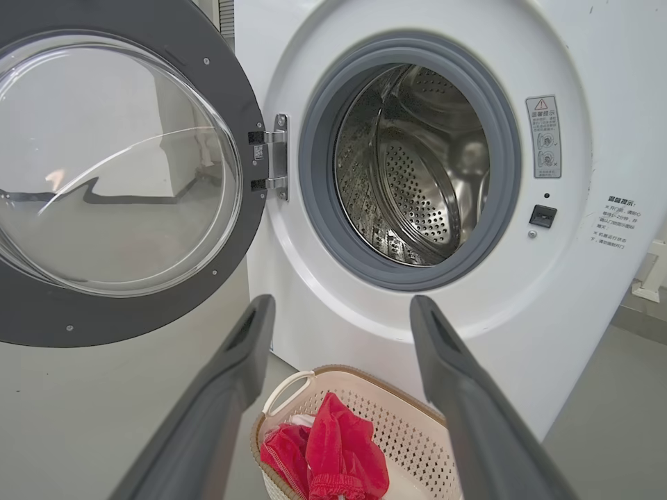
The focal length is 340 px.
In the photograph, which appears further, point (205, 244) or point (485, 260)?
point (205, 244)

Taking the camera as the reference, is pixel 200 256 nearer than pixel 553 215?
No

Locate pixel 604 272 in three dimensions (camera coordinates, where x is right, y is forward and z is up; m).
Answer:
(0.270, 0.337, -0.022)

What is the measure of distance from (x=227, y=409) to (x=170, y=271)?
49.7 cm

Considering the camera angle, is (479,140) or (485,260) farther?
(479,140)

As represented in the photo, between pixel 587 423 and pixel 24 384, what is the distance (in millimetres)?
1202

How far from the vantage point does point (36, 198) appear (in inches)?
14.83

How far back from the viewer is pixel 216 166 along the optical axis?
0.505 m

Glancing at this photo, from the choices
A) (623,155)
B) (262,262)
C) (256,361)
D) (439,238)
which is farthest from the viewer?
(439,238)

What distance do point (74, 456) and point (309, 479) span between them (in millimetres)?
458

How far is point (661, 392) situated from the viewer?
30.31 inches

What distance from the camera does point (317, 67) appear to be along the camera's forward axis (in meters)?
0.506

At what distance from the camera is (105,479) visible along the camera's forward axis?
20.23 inches

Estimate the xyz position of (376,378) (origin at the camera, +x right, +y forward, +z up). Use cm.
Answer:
(7.2, 57.3, -22.3)

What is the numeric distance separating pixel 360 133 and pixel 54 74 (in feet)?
1.932

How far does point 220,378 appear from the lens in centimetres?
7.4

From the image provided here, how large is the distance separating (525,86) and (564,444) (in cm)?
66.0

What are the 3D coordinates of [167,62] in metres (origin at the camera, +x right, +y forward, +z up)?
(-0.206, 0.435, 0.233)

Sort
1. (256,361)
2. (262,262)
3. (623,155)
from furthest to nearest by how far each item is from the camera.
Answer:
(262,262)
(623,155)
(256,361)

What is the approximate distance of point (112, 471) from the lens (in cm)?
52.8

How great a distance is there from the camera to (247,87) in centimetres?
50.9

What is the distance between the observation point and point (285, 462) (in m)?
0.413

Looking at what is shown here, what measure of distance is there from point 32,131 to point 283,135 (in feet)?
1.069
